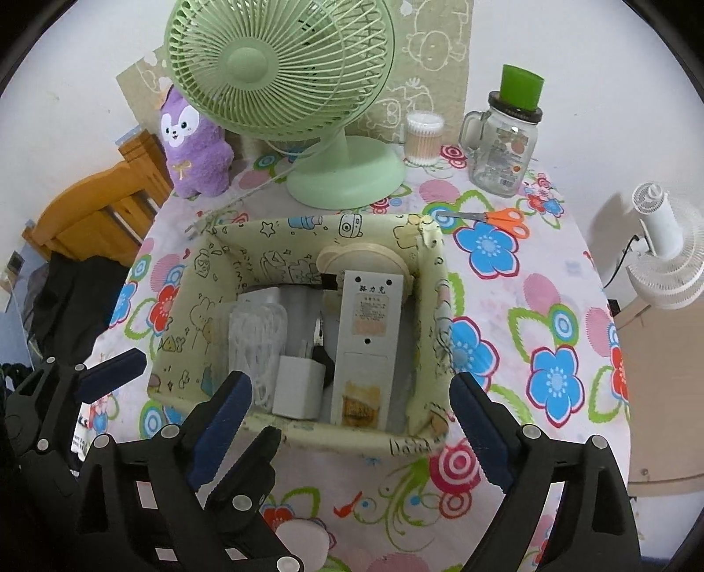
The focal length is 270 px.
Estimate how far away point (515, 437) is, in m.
0.065
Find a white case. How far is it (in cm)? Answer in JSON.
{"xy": [370, 316], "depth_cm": 19.5}
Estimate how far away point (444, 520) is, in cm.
16.4
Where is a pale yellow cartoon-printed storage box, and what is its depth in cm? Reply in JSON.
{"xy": [243, 257], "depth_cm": 23.6}
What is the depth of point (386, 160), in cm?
34.7
